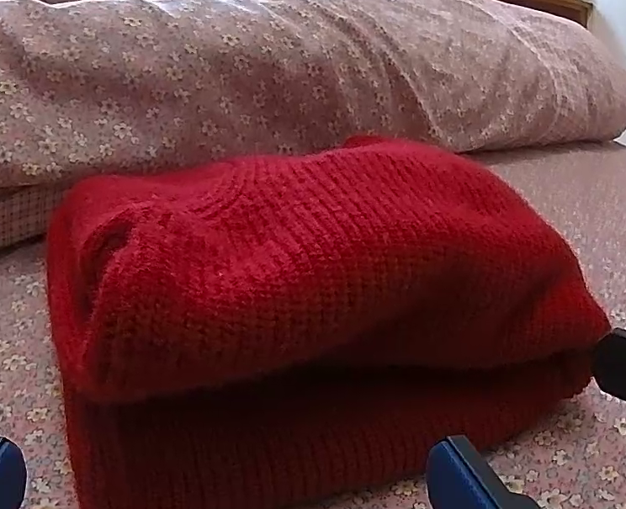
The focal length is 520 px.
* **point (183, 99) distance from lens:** 330 millimetres
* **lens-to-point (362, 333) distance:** 155 millimetres
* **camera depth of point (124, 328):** 118 millimetres
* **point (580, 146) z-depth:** 617 millimetres
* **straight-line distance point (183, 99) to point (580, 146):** 531 millimetres
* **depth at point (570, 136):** 600 millimetres
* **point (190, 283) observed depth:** 130 millimetres
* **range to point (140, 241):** 134 millimetres
